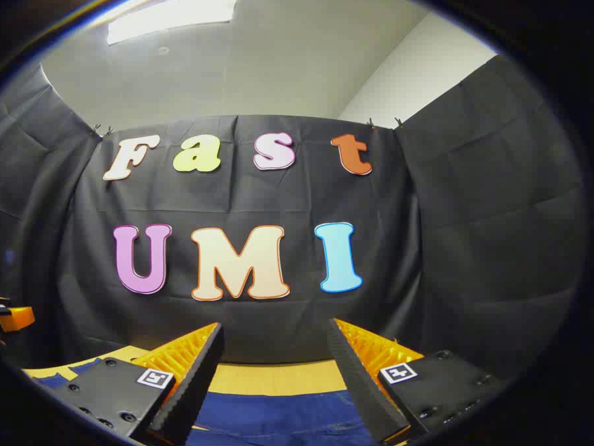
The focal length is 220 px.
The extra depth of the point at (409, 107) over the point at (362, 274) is 39.0cm.
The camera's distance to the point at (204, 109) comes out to 208.5cm.
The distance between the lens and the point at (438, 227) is 87.3cm.
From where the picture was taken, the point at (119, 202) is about 70.8cm away.
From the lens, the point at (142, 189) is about 75.9cm away.
